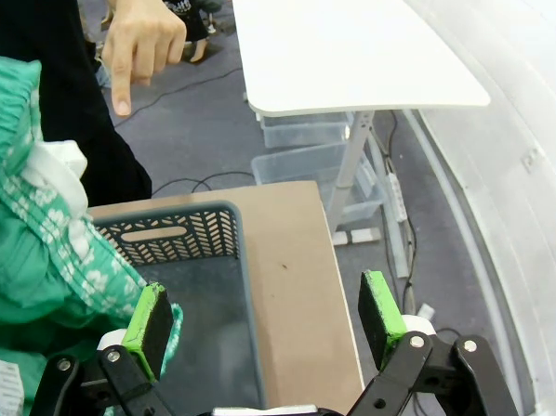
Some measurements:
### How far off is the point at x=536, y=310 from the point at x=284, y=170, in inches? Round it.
51 in.

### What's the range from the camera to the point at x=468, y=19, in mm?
1228 mm.

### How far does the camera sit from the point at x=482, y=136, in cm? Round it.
134 cm.

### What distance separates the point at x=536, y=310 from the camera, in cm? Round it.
106 cm.

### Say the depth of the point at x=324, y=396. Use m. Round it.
0.37 m.

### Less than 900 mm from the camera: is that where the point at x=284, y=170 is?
No.

